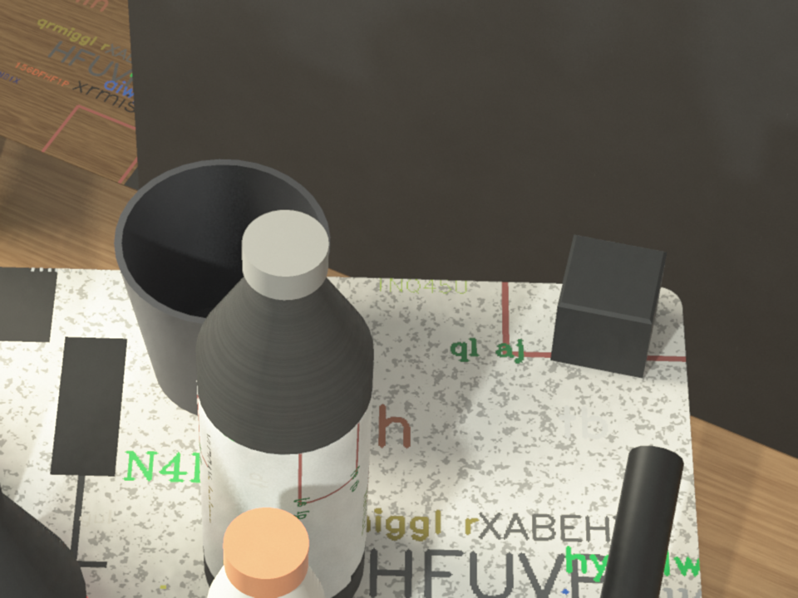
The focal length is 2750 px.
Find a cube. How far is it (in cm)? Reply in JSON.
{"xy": [608, 306], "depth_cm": 115.0}
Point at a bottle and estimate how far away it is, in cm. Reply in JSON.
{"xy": [287, 401], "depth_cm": 98.0}
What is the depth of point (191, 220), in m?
1.15
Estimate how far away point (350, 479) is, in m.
1.03
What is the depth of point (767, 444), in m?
1.72
